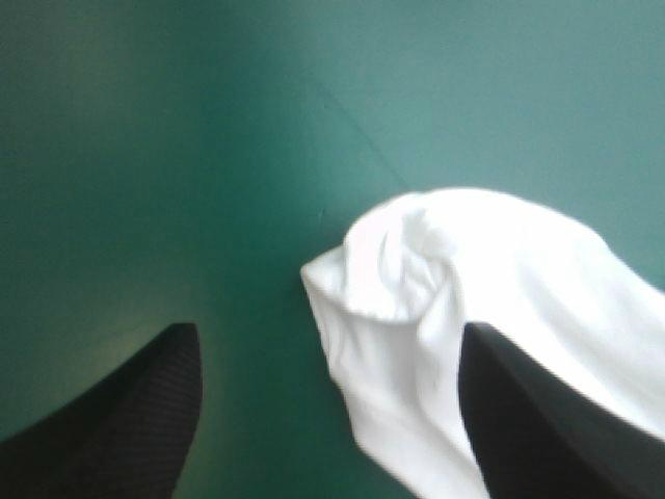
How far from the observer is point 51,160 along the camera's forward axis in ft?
0.74

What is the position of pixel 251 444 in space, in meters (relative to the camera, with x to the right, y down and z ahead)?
(-0.032, 0.092, 0.216)

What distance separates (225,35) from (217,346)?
0.13 metres

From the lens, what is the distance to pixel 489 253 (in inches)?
8.14

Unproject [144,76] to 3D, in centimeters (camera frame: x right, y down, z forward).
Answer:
(-8.0, -6.4, 22.6)

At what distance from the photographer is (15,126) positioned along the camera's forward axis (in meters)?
0.23

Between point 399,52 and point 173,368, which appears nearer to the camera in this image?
point 173,368

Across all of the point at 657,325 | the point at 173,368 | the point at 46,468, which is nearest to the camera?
the point at 46,468

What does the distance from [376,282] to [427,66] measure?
0.09 m

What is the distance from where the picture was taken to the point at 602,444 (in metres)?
0.07

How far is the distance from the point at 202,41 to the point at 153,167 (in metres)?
0.06

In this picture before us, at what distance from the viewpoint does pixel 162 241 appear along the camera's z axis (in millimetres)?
223

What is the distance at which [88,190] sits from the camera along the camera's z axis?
22.5 centimetres

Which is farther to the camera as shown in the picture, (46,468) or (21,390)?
(21,390)

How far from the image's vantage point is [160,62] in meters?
0.23

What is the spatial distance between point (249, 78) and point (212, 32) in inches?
1.03

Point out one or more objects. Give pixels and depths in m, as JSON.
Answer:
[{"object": "T-shirt", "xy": [448, 303], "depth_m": 0.209}]

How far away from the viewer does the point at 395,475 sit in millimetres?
210
